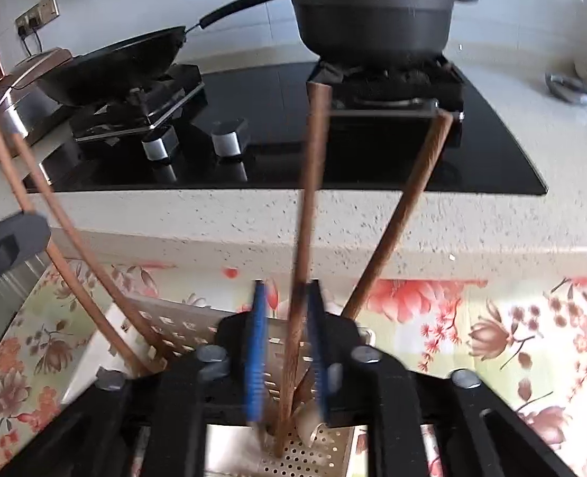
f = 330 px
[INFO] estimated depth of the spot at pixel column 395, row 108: 15 in
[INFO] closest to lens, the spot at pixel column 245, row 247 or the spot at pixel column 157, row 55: the spot at pixel column 245, row 247
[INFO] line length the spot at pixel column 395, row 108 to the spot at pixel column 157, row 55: 15 in
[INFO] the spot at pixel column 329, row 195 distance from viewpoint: 12 in
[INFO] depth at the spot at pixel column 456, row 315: 12 in
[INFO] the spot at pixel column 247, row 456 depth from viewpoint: 9 in
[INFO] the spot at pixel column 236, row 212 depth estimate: 12 in
